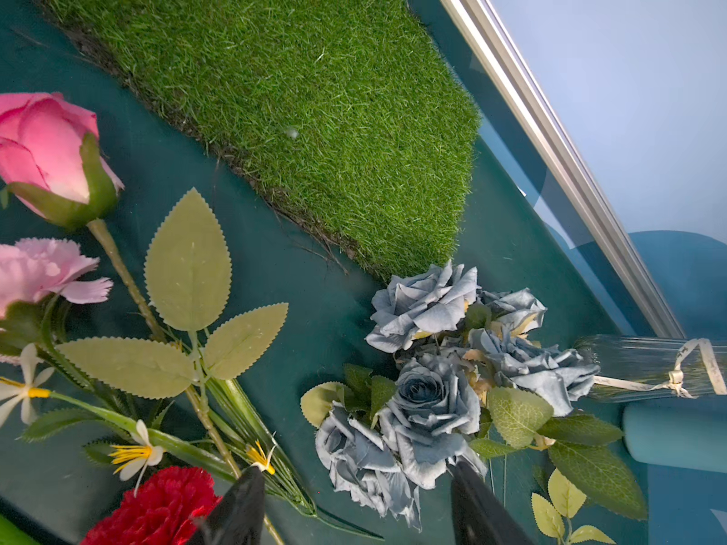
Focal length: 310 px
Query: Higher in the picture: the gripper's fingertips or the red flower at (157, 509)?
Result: In the picture, the gripper's fingertips appear higher than the red flower at (157, 509).
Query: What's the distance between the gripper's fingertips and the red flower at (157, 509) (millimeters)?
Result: Close to 114 mm.
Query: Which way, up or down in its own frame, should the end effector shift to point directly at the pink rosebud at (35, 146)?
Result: The gripper should go up.
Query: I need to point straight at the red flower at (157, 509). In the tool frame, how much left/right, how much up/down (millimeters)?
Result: Move the gripper 94 mm left and 61 mm down.
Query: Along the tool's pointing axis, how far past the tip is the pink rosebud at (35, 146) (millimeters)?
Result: 84 mm ahead.
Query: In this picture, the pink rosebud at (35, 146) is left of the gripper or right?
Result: For the pink rosebud at (35, 146), it's left.
